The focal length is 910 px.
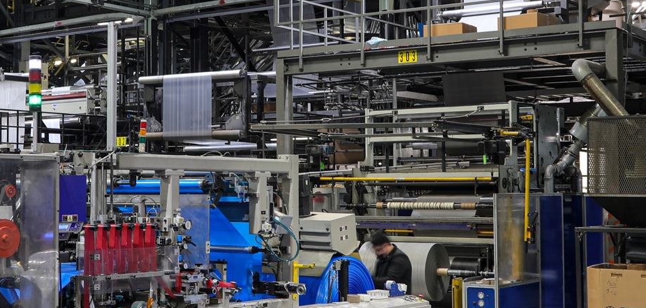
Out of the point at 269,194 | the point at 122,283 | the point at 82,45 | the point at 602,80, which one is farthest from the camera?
the point at 82,45

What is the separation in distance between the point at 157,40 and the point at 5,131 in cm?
440

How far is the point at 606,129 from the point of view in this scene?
9153 mm

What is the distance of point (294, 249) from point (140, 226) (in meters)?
1.66

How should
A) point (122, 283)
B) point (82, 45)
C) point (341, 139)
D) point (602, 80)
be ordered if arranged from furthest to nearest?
point (82, 45), point (341, 139), point (602, 80), point (122, 283)

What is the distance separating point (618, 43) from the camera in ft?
33.7

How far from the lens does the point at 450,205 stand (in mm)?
12064

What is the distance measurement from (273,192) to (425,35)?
535 centimetres

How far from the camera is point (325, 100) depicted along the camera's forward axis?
17.0m

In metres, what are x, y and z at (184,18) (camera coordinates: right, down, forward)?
(-2.50, -2.44, 16.88)

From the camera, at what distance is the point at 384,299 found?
7.21 m

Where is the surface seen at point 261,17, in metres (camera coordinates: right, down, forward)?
(-1.24, -2.78, 18.93)

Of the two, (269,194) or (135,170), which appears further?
(269,194)

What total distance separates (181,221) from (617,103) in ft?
18.7

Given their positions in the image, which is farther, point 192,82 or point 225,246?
point 192,82

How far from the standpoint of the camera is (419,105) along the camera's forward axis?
15933 millimetres

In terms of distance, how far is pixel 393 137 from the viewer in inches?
462

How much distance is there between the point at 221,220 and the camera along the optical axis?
23.5ft

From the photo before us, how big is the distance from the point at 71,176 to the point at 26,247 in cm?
70

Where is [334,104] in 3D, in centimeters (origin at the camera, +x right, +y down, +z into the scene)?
(22, -91, 1698)

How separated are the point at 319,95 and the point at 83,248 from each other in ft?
34.4

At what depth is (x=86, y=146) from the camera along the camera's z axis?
46.3 feet

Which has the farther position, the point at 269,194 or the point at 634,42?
the point at 634,42
